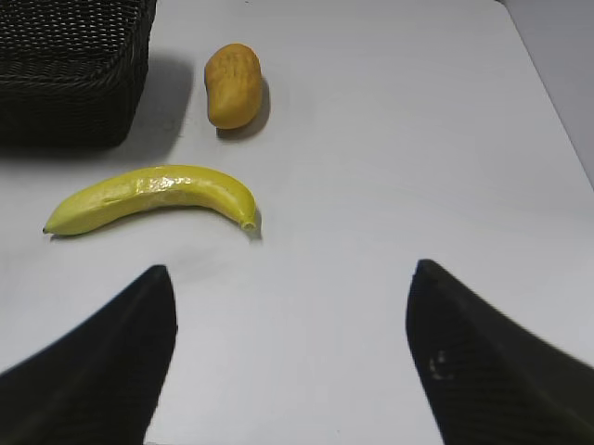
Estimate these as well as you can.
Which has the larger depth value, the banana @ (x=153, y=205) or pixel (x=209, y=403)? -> banana @ (x=153, y=205)
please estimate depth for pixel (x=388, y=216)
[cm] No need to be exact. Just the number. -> 41
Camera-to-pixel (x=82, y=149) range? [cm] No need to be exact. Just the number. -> 49
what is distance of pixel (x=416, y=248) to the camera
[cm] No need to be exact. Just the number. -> 39
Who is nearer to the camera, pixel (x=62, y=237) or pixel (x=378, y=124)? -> pixel (x=62, y=237)
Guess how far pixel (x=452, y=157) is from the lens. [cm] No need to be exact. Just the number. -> 46
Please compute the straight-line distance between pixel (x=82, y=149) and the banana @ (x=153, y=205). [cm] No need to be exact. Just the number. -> 13
